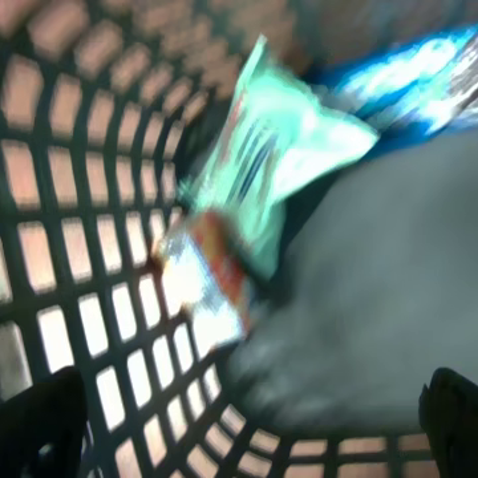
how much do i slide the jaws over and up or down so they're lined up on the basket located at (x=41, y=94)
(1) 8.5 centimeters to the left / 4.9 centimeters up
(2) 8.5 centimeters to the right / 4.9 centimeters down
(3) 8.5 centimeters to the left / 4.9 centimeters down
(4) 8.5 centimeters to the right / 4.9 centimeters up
1

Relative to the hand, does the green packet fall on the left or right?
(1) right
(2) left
1

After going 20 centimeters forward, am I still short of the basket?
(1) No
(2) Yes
1

